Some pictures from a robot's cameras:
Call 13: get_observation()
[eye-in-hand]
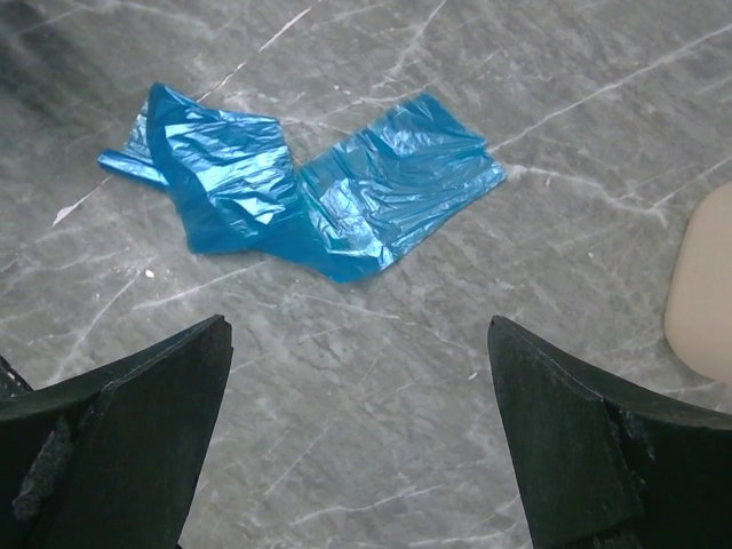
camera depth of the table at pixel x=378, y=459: 38.7 cm.
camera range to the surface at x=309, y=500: 38.2 cm.
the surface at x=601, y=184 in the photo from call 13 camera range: 41.0 cm.
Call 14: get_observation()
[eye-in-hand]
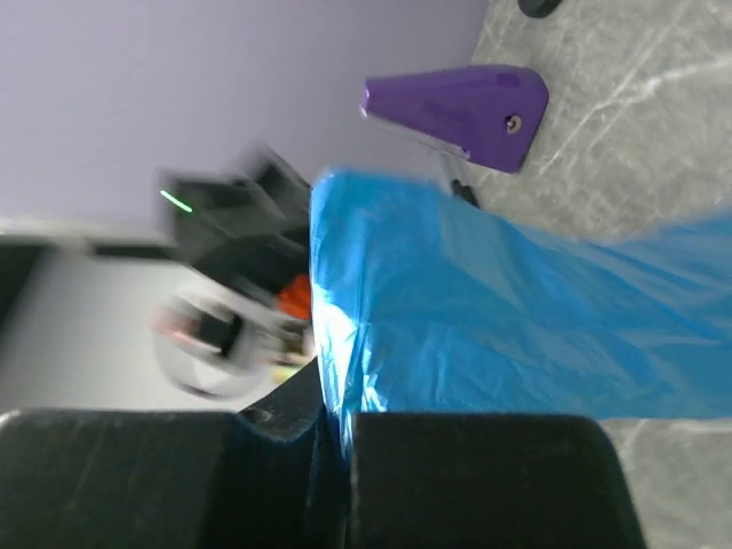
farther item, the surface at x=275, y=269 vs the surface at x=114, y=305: The surface at x=114, y=305.
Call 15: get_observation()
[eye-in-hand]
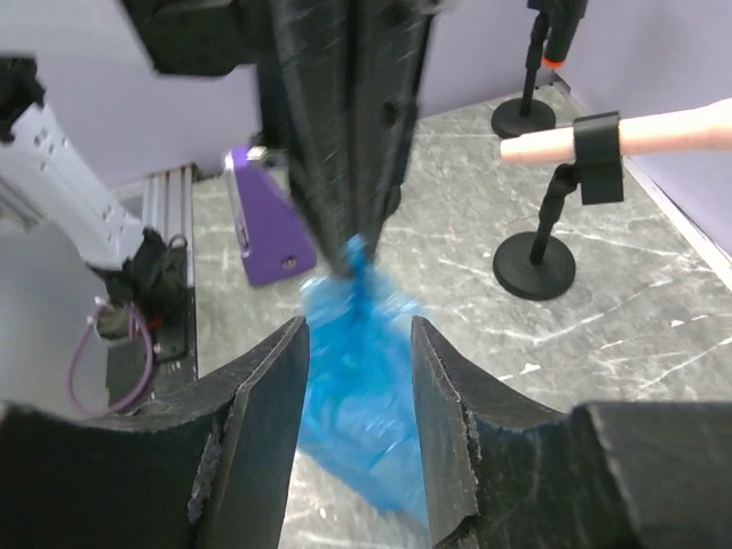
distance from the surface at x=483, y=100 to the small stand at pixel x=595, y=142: 52.2 cm.
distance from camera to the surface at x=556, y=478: 3.9 cm.
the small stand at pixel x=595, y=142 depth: 42.3 cm.
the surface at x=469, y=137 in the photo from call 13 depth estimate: 39.9 cm.
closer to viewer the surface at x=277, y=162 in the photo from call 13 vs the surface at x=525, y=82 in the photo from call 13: The surface at x=277, y=162 in the photo from call 13.
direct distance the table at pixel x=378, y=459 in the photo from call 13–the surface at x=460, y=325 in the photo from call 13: 13.6 cm.
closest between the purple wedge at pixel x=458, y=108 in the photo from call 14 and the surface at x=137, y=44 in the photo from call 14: The purple wedge at pixel x=458, y=108 in the photo from call 14.
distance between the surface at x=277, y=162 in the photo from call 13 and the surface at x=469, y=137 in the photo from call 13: 17.3 cm.
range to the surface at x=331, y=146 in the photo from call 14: 85.8 cm.
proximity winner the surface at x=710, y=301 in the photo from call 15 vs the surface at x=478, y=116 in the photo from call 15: The surface at x=710, y=301 in the photo from call 15.
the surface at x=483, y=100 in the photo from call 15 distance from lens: 89.6 cm.
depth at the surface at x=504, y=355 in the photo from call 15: 56.7 cm.
